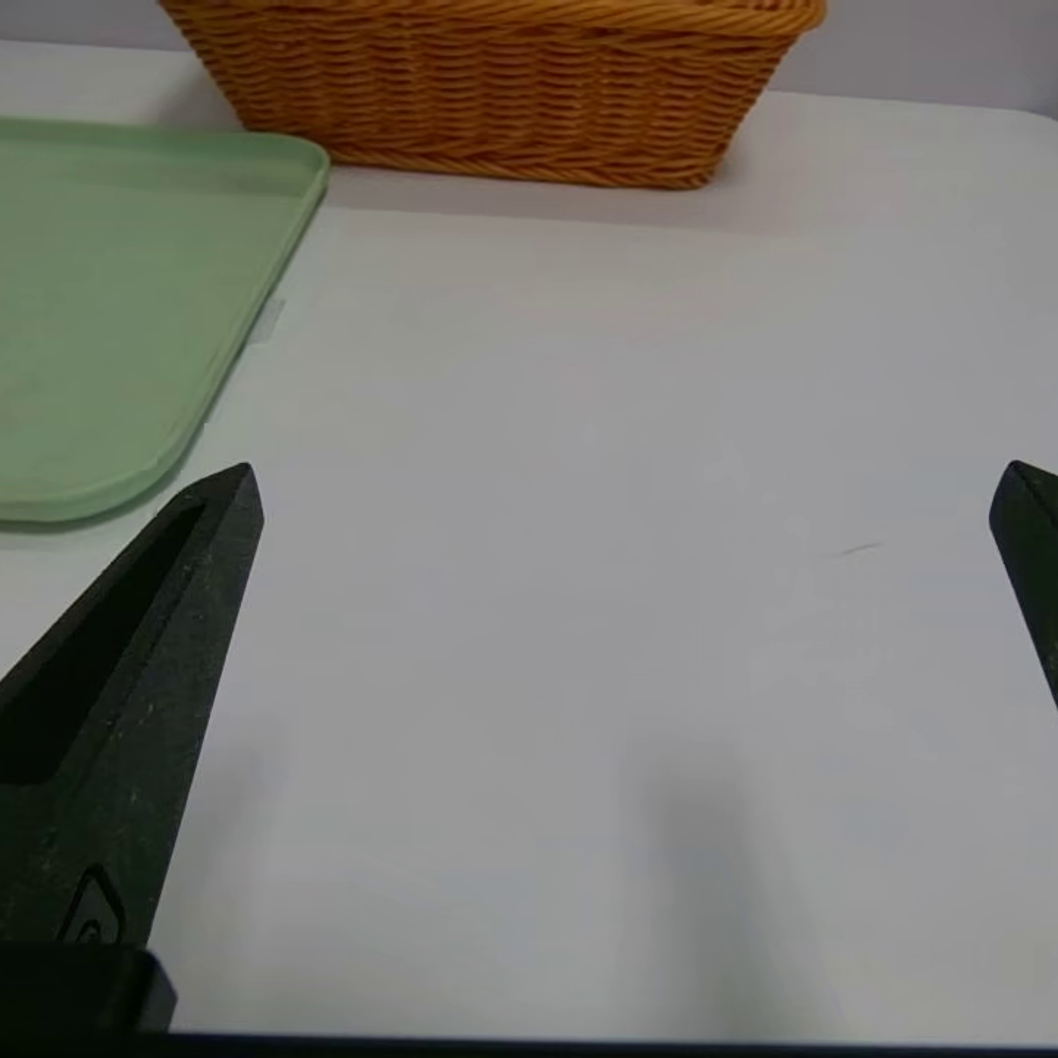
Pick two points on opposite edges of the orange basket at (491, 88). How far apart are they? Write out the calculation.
Real span ≈ 24.0 cm
Opposite edges: (224, 95), (760, 95)
Apparent span = 760 - 224 = 536 px
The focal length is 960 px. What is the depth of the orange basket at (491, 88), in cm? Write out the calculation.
Distance = focal length · real span / apparent span = 960 · 24.0 / 536 = 43.0 cm
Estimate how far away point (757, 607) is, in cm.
25.2
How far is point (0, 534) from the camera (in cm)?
25.7
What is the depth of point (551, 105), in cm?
41.6
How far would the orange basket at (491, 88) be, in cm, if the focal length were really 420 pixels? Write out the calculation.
Distance = focal length · real span / apparent span = 420 · 24.0 / 536 = 18.8 cm
